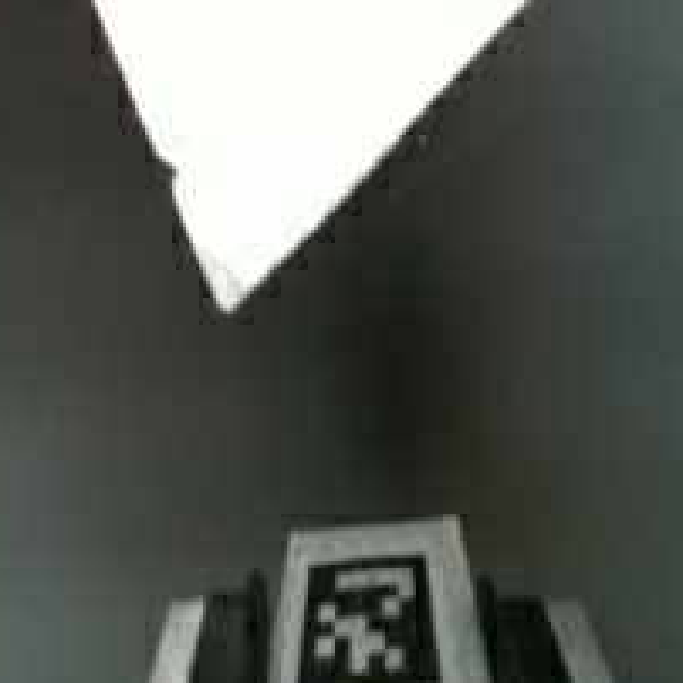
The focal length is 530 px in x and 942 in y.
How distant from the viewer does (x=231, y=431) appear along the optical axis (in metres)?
0.11

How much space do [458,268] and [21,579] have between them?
0.349 ft

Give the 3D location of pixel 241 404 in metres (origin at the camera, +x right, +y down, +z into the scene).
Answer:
(-0.021, 0.007, 0.113)

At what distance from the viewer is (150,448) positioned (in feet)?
0.38

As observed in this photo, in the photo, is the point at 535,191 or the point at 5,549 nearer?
the point at 535,191

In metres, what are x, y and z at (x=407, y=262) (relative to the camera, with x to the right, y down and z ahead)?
(0.013, -0.009, 0.105)

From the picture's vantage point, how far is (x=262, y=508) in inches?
4.64

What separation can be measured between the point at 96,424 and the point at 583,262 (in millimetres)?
102

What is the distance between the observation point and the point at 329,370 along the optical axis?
111 mm

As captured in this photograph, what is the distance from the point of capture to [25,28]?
0.328 ft

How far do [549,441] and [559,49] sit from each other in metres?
0.04

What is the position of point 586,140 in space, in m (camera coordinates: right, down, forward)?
(0.045, -0.021, 0.099)

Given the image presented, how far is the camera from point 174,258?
10.7 centimetres

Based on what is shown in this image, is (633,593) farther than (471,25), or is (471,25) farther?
(633,593)

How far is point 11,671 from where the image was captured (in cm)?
13.0

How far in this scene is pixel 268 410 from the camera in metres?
0.11

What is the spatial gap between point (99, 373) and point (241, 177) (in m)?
0.04

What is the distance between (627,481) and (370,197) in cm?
6.4

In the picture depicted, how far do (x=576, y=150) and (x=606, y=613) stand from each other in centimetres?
5.9

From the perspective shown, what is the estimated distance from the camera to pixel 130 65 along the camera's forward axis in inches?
3.96

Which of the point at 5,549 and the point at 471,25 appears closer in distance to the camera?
the point at 471,25
